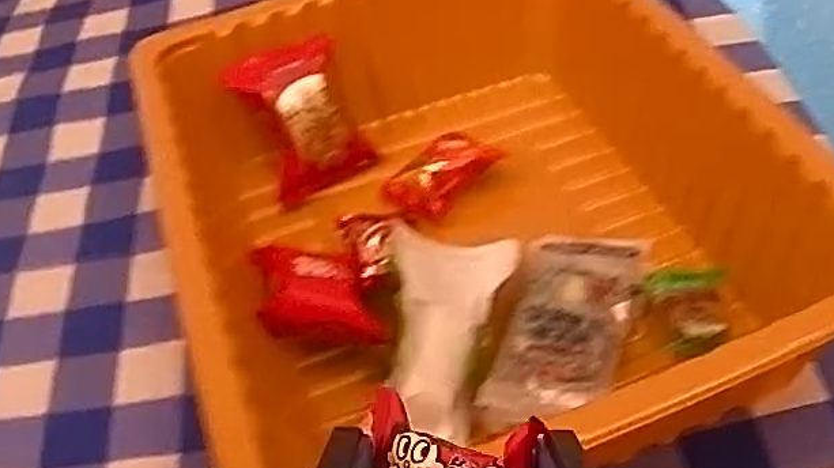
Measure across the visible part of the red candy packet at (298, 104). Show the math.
Real size ≈ 6.4 cm
Edge pixels: (271, 50), (336, 181)
Size in pixels = √((336 − 271)² + (181 − 50)²) = 146 px
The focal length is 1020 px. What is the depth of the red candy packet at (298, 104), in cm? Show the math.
Depth = focal length × real size ÷ size in pixels = 1020 × 6.4 ÷ 146 = 44.7 cm
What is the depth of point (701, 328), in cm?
34.4
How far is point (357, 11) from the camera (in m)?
0.454
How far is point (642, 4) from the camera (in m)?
0.413
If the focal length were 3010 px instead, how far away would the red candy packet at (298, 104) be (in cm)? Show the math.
Depth = focal length × real size ÷ size in pixels = 3010 × 6.4 ÷ 146 = 131.9 cm
